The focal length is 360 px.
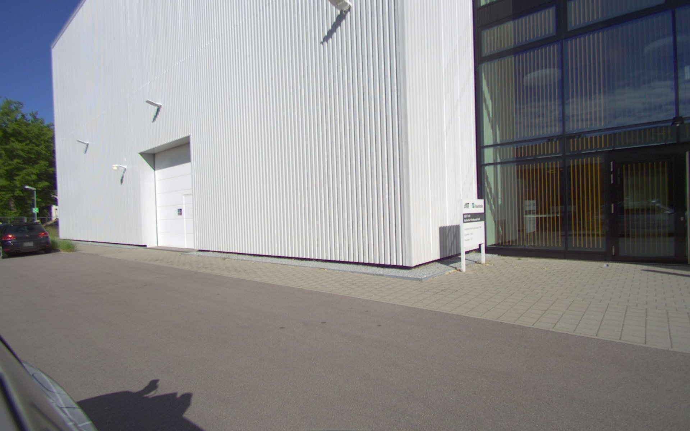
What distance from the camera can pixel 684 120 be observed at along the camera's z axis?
7.40m

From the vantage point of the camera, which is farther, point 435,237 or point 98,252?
point 98,252

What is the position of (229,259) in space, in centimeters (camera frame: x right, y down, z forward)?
(-344, 136, 1115)

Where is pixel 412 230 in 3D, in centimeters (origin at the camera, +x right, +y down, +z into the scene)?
(151, 32, 738)

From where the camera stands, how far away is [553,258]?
29.6 feet

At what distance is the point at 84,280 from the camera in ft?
29.2

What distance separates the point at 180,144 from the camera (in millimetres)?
15300

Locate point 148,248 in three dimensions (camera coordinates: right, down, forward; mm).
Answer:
(-9062, 1556, 17051)

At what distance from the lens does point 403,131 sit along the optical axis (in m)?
7.46

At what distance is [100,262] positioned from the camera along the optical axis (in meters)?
12.7

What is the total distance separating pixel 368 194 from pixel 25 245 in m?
16.3

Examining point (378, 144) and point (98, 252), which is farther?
point (98, 252)

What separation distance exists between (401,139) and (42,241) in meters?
17.1

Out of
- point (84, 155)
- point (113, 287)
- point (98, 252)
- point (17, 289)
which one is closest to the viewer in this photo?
point (113, 287)

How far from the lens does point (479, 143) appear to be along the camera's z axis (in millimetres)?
10382

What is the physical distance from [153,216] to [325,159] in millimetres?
12007

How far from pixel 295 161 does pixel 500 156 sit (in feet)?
18.5

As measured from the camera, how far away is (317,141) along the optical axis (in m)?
9.14

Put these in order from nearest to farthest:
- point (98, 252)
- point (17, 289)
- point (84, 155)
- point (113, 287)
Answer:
point (113, 287), point (17, 289), point (98, 252), point (84, 155)

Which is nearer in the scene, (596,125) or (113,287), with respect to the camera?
(113,287)

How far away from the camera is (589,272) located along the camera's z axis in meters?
6.98

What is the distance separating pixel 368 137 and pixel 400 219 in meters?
1.94

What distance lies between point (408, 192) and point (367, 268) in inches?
76.9
